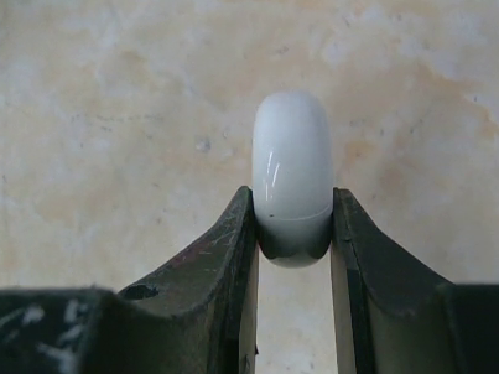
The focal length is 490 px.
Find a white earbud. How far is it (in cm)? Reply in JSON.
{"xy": [292, 147], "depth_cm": 12.0}
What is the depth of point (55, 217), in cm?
27.9
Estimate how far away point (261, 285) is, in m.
0.227
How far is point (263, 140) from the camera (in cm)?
12.3
